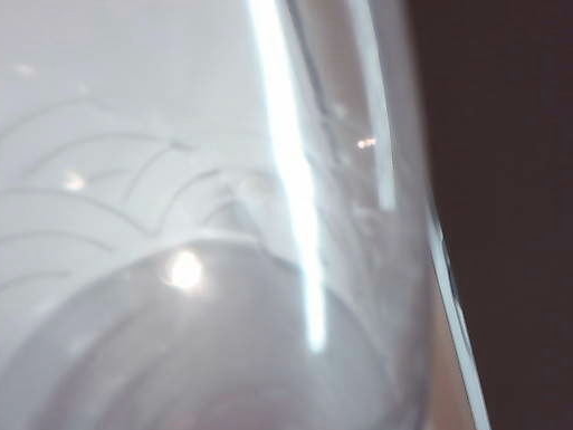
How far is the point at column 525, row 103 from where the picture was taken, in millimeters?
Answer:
It's about 453mm away.
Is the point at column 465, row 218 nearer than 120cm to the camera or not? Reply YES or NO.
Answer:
YES
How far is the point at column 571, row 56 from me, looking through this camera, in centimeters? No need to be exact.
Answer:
The camera is 42cm from the point at column 571, row 56.
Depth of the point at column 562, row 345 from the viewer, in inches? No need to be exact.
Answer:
I'd estimate 20in.
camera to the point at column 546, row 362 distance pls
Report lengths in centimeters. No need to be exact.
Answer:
That's 54cm.
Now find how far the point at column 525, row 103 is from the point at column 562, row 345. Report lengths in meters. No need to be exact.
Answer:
~0.25m
